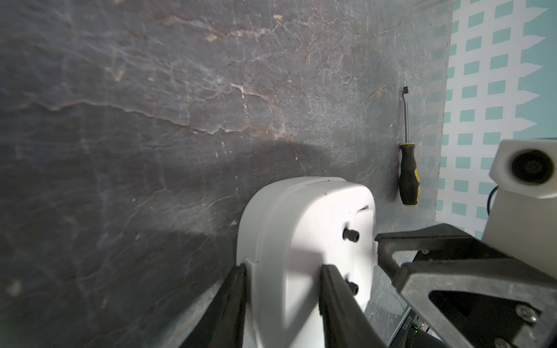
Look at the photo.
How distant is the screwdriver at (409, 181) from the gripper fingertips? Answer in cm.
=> 25.0cm
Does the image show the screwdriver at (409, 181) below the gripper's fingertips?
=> no
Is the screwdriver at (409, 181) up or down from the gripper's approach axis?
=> down
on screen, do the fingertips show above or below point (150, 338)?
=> above
